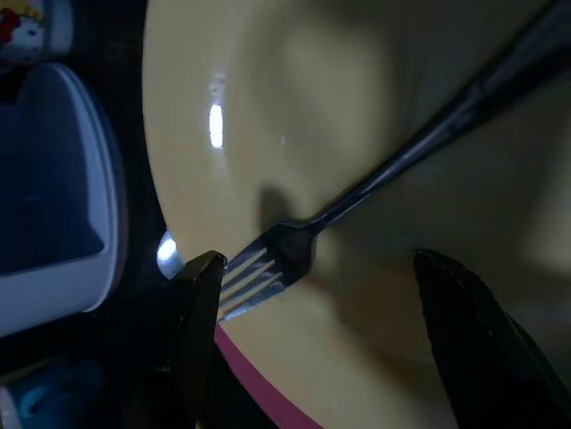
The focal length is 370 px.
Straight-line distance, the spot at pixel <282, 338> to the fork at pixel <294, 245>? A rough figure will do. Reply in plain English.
The Euclidean distance from the spot at pixel <282, 338> to the fork at pixel <294, 245> measures 3 cm.
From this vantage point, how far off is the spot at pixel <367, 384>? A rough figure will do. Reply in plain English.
The spot at pixel <367, 384> lies at roughly 10 cm from the camera.
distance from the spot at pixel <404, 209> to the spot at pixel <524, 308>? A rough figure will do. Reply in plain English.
The distance from the spot at pixel <404, 209> to the spot at pixel <524, 308> is 4 cm.
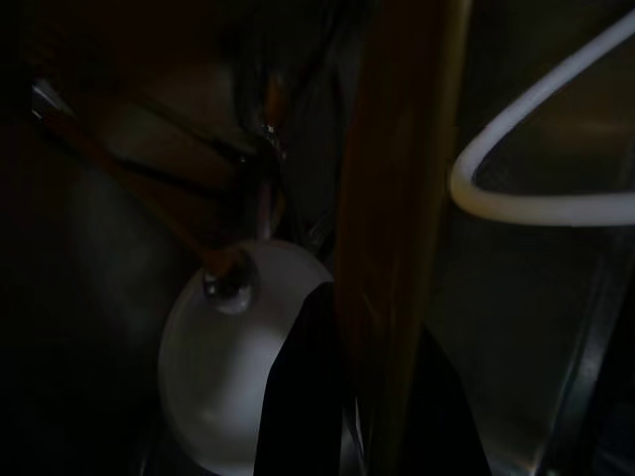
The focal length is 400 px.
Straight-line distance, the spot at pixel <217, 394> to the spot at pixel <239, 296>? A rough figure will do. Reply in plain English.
The Euclidean distance from the spot at pixel <217, 394> to the spot at pixel <239, 296> measures 5 cm.
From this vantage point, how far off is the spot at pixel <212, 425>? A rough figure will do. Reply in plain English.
The spot at pixel <212, 425> lies at roughly 20 cm from the camera.
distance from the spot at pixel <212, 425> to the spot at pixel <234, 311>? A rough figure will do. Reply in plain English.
The distance from the spot at pixel <212, 425> to the spot at pixel <234, 311> is 6 cm.
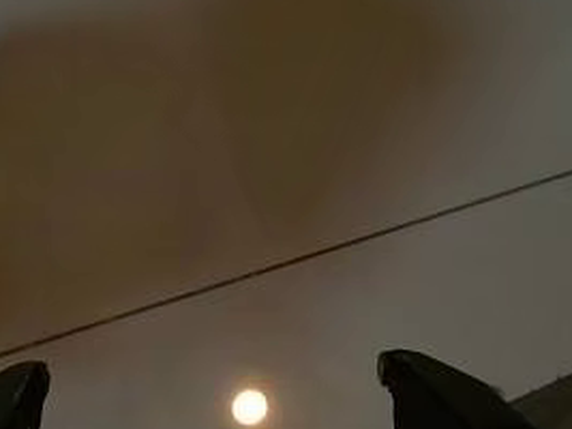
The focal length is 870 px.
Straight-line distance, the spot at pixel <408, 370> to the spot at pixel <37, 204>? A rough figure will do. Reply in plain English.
The Euclidean distance from the spot at pixel <408, 370> to the spot at pixel <37, 204> measures 51 cm.
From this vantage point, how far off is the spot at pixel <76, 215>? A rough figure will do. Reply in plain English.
The spot at pixel <76, 215> lies at roughly 60 cm from the camera.
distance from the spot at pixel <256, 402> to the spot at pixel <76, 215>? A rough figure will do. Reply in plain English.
The distance from the spot at pixel <256, 402> to the spot at pixel <76, 215> is 20 cm.
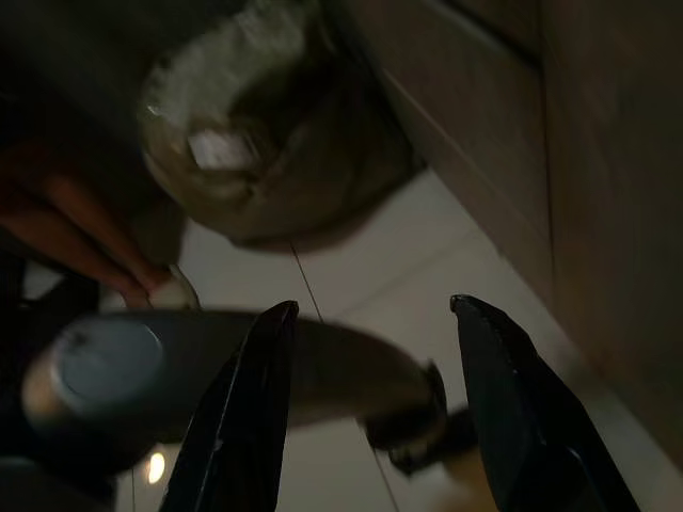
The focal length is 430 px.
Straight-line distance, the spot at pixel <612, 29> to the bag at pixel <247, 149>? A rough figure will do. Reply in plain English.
The Euclidean distance from the spot at pixel <612, 29> to the bag at pixel <247, 149> measures 65 cm.
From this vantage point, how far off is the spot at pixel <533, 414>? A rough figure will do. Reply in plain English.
The spot at pixel <533, 414> lies at roughly 7 cm from the camera.
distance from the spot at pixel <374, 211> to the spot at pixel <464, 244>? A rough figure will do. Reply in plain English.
The distance from the spot at pixel <374, 211> to the spot at pixel <464, 244> is 24 cm.
